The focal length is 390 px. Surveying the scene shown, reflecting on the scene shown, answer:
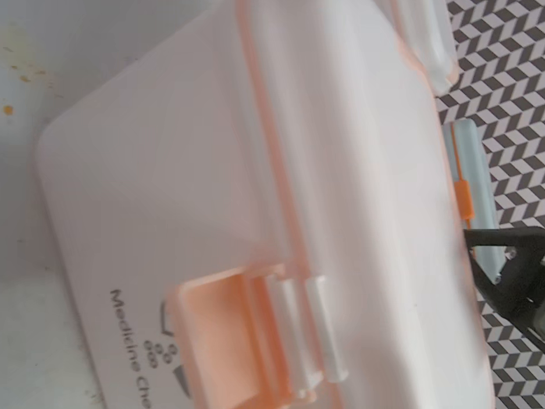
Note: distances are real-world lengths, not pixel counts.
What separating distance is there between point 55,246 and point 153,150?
8.7 cm

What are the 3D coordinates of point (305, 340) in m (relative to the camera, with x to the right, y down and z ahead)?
(0.011, 0.038, 0.112)

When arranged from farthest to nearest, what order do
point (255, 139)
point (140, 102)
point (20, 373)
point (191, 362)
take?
point (20, 373) → point (140, 102) → point (255, 139) → point (191, 362)

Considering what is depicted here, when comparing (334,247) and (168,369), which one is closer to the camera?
(334,247)

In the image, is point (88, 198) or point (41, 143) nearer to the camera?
point (88, 198)

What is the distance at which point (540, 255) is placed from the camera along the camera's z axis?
25.6 cm

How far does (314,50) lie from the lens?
0.11 meters

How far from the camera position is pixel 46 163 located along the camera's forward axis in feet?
0.62

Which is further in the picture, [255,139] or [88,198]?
[88,198]

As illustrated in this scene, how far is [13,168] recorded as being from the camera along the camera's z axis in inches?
7.54

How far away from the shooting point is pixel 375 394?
109 mm

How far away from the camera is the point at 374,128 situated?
0.11 m

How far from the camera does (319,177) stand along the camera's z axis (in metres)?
0.11

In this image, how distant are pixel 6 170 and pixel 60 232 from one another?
0.109 ft

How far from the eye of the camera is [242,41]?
117 mm

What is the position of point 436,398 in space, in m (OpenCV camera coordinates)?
(0.052, 0.057, 0.112)

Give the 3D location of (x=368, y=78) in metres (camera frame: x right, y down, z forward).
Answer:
(0.030, -0.034, 0.118)

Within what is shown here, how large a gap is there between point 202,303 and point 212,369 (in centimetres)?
1.6

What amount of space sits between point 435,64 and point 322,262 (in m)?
0.29

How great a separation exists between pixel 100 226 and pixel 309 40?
0.11 m

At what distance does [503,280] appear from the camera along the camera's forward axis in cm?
26.3

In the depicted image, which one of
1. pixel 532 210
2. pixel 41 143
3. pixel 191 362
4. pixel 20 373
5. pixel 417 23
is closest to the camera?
pixel 191 362

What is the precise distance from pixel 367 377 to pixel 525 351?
2.333ft
